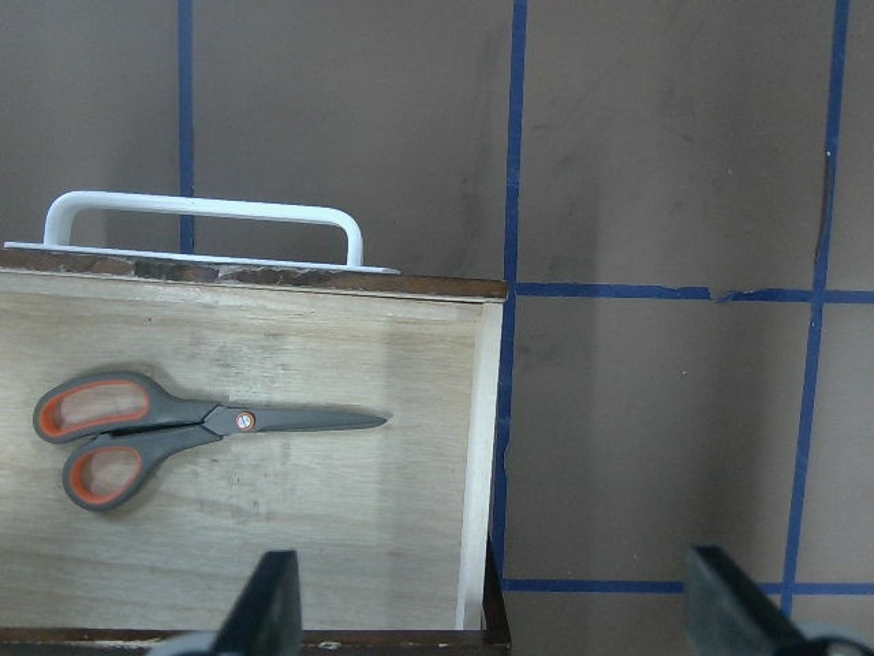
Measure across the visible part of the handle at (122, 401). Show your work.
True size ≈ 3.3 cm
Endpoints: (118, 372), (126, 429)
Apparent size = sqrt((126 - 118)^2 + (429 - 372)^2) = 58 px
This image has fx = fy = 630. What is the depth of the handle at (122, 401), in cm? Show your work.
Depth = focal length * true size / apparent size = 630 * 3.3 / 58 = 35.8 cm
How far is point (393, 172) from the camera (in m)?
0.472
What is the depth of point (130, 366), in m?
0.369
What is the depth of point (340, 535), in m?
0.374
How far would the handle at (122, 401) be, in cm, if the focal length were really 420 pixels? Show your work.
Depth = focal length * true size / apparent size = 420 * 3.3 / 58 = 23.9 cm
